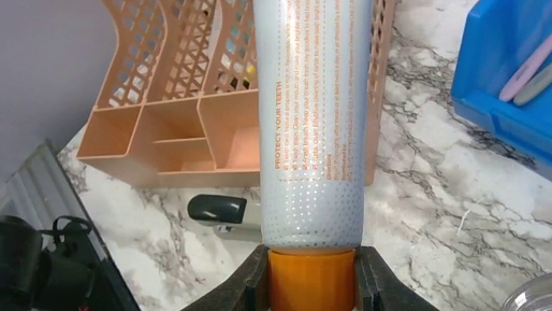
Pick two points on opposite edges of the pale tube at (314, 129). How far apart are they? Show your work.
Real size ≈ 3.1 cm
Edge pixels: (260, 129), (363, 129)
Size in the image = 363 − 260 = 103 px
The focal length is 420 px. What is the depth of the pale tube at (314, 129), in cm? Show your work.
Distance from the camera = focal length × real size / size in the image = 420 × 3.1 / 103 = 12.6 cm
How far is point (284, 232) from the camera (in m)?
0.122
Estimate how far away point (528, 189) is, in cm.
35.5
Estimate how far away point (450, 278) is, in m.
0.354
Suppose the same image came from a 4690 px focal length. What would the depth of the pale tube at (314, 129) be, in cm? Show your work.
Distance from the camera = focal length × real size / size in the image = 4690 × 3.1 / 103 = 141.2 cm
